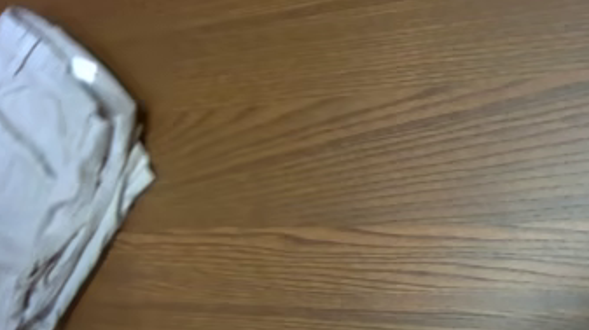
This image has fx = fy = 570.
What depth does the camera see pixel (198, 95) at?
Somewhere near 60.8 centimeters.
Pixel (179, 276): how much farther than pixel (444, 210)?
I'd say 12.1 centimeters.
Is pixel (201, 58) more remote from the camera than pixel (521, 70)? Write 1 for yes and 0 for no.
1
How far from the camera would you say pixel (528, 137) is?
It's about 43.9 centimeters away.
